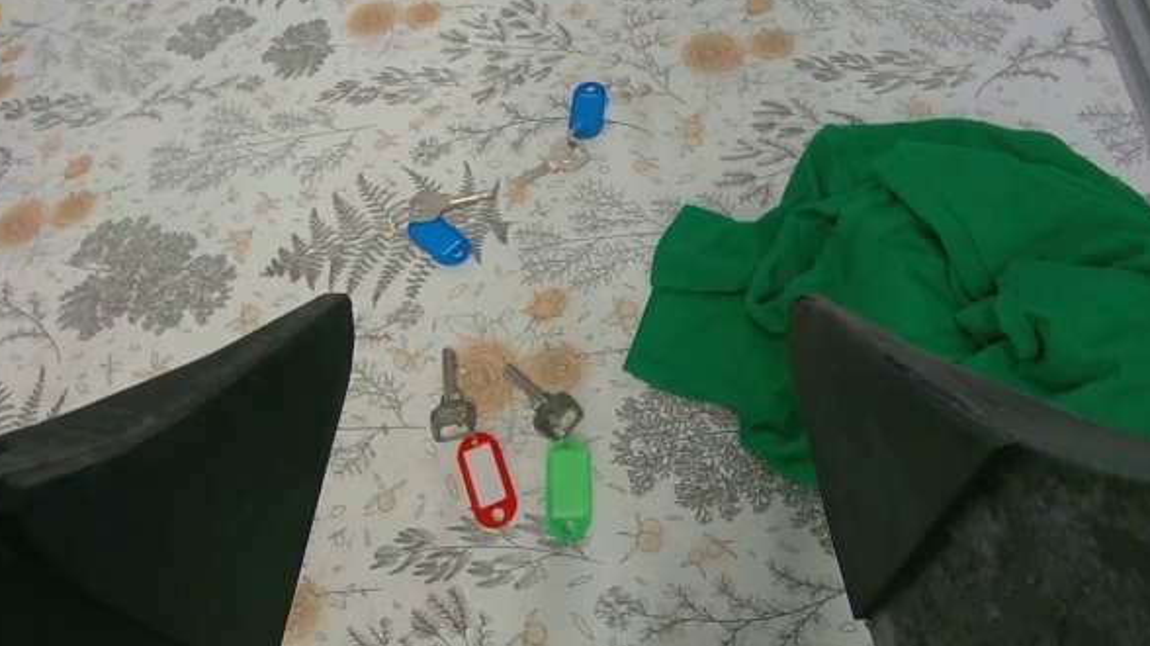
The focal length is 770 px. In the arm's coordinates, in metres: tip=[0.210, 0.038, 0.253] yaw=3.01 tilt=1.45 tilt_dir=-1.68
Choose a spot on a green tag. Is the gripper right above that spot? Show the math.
Green tag: at (568, 453)
Spot straight below the gripper: (662, 543)
Gap right in the picture ≈ -0.044 m
Gap up in the picture ≈ 0.043 m
Picture right, in the arm's axes = (cos(yaw), sin(yaw)) = (cos(3.01), sin(3.01)) = (-0.991, 0.131)
Picture up, in the arm's axes = (-sin(yaw), cos(yaw)) = (-0.131, -0.991)
Move = gap right × picture right + gap up × picture up = -0.044 × (-0.991, 0.131) + 0.043 × (-0.131, -0.991) = (0.038, -0.048) m
Target = tip + move = (0.210, 0.038) + (0.038, -0.048) = (0.248, -0.010) m
Length of the move = √(0.038² + (-0.048)²) = 0.061 m
Lined up (within 0.02 m)? 0.061 ≥ 0.02, so no
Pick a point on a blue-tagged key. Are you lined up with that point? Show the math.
Blue-tagged key: at (589, 104)
Spot straight below the gripper: (662, 543)
Gap right in the picture ≈ -0.032 m
Gap up in the picture ≈ 0.266 m
Picture right, in the arm's axes = (cos(yaw), sin(yaw)) = (cos(3.01), sin(3.01)) = (-0.991, 0.131)
Picture up, in the arm's axes = (-sin(yaw), cos(yaw)) = (-0.131, -0.991)
Move = gap right × picture right + gap up × picture up = -0.032 × (-0.991, 0.131) + 0.266 × (-0.131, -0.991) = (-0.003, -0.268) m
Target = tip + move = (0.210, 0.038) + (-0.003, -0.268) = (0.207, -0.230) m
Length of the move = √((-0.003)² + (-0.268)²) = 0.268 m
Lined up (within 0.02 m)? 0.268 ≥ 0.02, so no
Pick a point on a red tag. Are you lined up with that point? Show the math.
Red tag: at (489, 486)
Spot straight below the gripper: (662, 543)
Gap right in the picture ≈ -0.083 m
Gap up in the picture ≈ 0.028 m
Picture right, in the arm's axes = (cos(yaw), sin(yaw)) = (cos(3.01), sin(3.01)) = (-0.991, 0.131)
Picture up, in the arm's axes = (-sin(yaw), cos(yaw)) = (-0.131, -0.991)
Move = gap right × picture right + gap up × picture up = -0.083 × (-0.991, 0.131) + 0.028 × (-0.131, -0.991) = (0.079, -0.039) m
Target = tip + move = (0.210, 0.038) + (0.079, -0.039) = (0.289, -0.001) m
Length of the move = √(0.079² + (-0.039)²) = 0.088 m
Lined up (within 0.02 m)? 0.088 ≥ 0.02, so no
